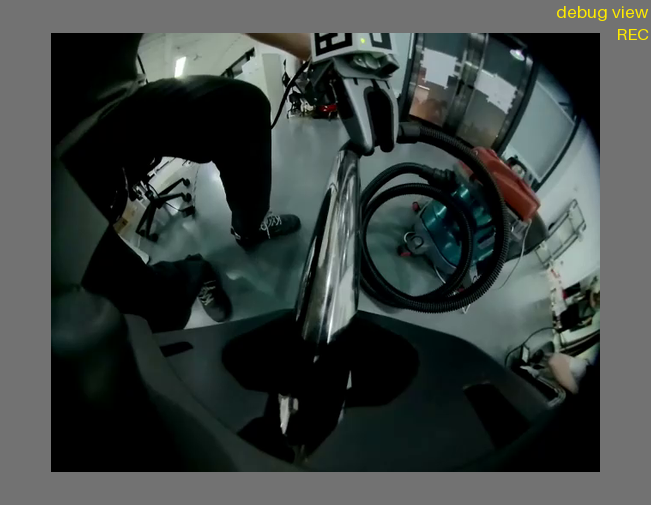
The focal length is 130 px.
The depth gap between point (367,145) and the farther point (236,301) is 11.0 inches.
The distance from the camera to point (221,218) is 24.7 inches.
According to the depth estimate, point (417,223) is 18.0 inches from the camera.
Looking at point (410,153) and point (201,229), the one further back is point (410,153).
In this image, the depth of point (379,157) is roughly 37.0 inches.
